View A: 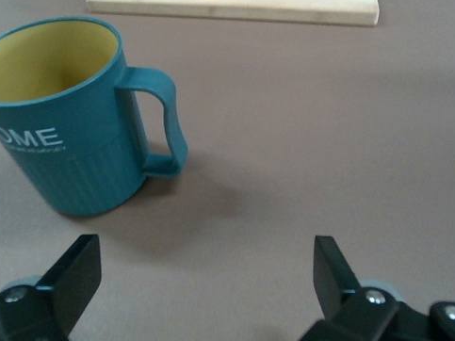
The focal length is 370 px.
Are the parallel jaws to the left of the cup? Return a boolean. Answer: False
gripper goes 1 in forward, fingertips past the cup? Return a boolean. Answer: True
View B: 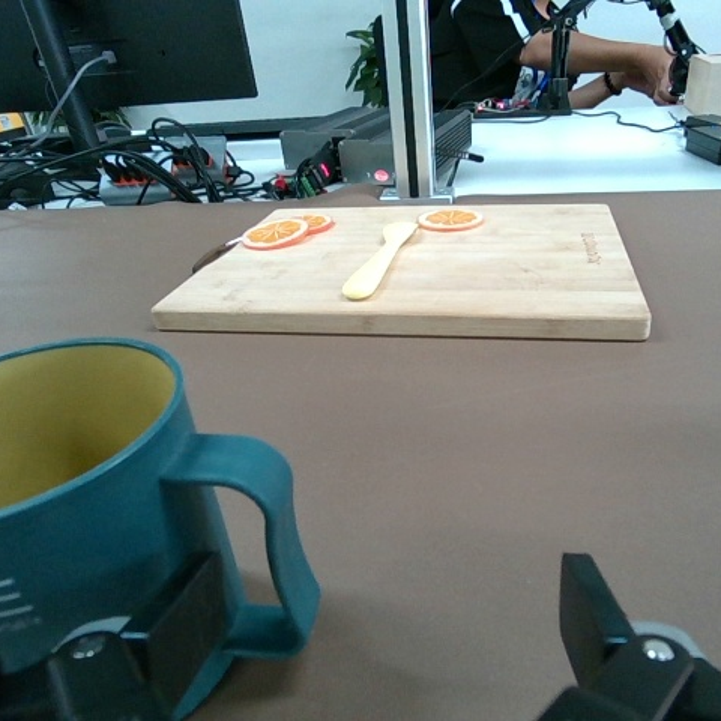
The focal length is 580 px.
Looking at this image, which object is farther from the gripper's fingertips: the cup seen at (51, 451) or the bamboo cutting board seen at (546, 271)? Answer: The bamboo cutting board
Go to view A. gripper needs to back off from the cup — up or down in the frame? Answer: Down
